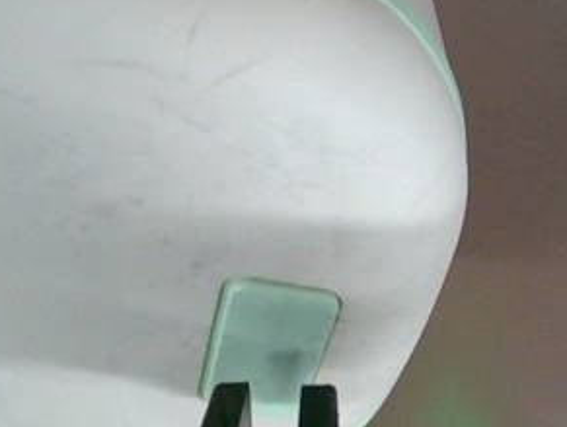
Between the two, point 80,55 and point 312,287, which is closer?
point 80,55

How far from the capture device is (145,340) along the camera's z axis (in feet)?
0.567

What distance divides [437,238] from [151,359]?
0.071 m

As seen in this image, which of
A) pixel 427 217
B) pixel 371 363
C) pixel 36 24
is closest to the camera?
pixel 36 24

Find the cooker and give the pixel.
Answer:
[69, 112]

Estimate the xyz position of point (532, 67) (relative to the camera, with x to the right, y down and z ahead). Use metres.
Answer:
(0.110, -0.064, 0.321)

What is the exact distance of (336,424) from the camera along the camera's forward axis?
13.6 cm

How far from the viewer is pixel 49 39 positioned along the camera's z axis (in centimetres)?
13.2

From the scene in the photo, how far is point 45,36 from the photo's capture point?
0.432 feet

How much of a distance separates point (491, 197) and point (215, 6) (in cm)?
26.6

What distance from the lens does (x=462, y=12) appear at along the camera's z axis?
1.011 ft

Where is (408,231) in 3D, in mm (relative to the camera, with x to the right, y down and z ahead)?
(26, 3, 153)

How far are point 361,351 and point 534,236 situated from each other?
237 mm

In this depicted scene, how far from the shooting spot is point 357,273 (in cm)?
15.8

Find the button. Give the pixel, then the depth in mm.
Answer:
(269, 340), 169 mm

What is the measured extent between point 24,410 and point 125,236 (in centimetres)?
6.8

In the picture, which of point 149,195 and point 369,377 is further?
point 369,377

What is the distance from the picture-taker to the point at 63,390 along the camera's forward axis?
18.8cm

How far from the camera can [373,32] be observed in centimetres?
14.1
